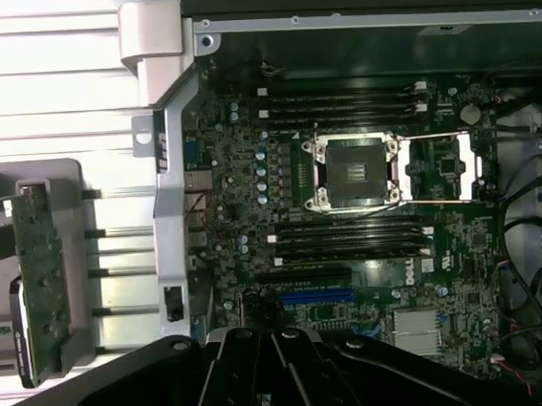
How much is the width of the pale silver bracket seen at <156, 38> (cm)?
4 cm
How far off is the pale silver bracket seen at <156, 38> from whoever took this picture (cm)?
20 cm
